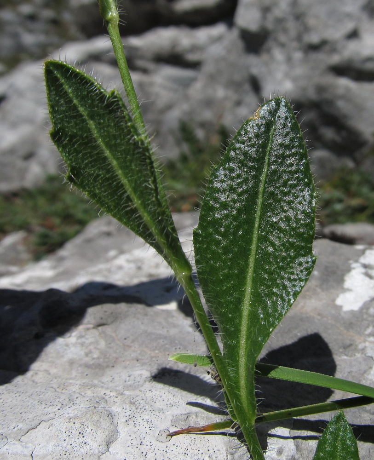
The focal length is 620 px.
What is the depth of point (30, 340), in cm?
8.6
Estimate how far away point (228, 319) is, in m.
0.07
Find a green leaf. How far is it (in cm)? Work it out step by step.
Position in the image: (256, 238)
Edge pixels: (246, 417), (276, 97)
Span in the image = sqrt((276 - 246)^2 + (417 - 97)^2) = 321 px
Physical span ≈ 3.5 cm
Distance from the camera = focal length * physical span / span in the image = 620 * 3.5 / 321 = 6.8 cm
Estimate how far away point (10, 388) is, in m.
0.08
